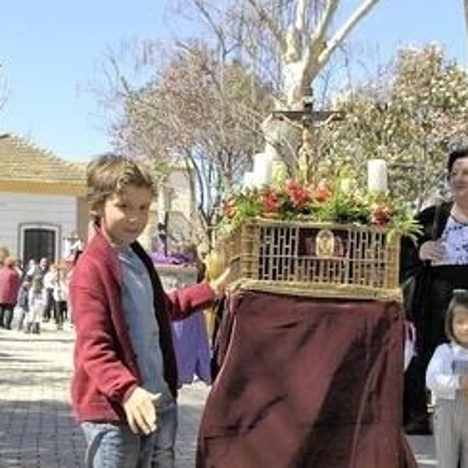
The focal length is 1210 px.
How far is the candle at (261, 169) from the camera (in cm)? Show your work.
Edge pixels: (262, 152), (261, 186)
Physical span ≈ 12.5 cm
Span in the image = √((262 - 261)² + (186 - 152)²) = 34 px
Distance = focal length × physical span / span in the image = 1210 × 12.5 / 34 = 444.9 cm
